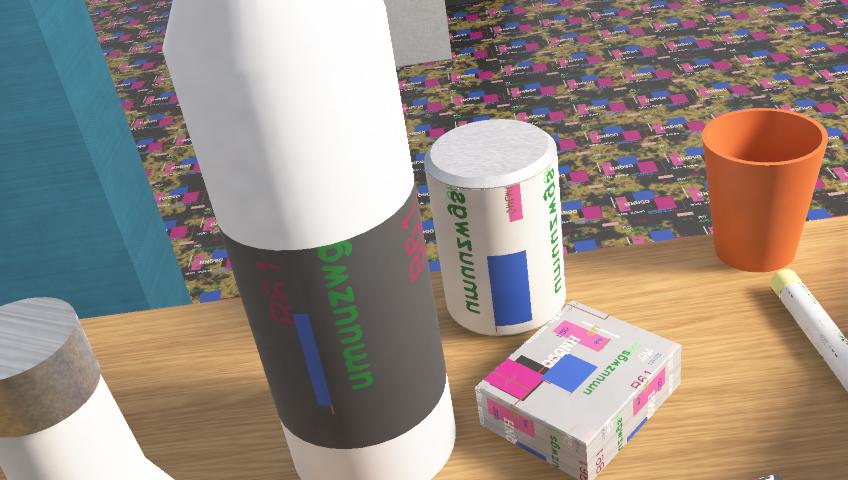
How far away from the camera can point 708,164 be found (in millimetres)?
534

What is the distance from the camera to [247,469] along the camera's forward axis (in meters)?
0.479

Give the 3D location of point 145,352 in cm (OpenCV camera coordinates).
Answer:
(-17.6, 7.1, 57.3)

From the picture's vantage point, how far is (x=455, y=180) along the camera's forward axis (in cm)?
48.2

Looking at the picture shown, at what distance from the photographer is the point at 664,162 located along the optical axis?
208.4 centimetres

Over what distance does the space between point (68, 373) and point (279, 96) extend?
0.147 meters

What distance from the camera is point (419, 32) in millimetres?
2686

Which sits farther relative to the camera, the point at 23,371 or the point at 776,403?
the point at 776,403

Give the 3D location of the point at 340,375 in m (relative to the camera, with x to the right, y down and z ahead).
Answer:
(-0.037, 0.060, 0.400)

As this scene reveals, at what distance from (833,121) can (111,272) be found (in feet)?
5.467

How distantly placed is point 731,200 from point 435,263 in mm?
1362

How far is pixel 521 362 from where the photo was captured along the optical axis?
47.5 cm

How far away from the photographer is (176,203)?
224.2 centimetres

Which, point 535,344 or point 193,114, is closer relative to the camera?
point 193,114

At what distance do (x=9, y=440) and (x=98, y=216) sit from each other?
110.8 cm

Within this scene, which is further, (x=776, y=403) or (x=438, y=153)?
(x=438, y=153)

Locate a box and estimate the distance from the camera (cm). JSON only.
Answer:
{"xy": [579, 389], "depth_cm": 45.3}

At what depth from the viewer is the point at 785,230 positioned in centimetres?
53.3
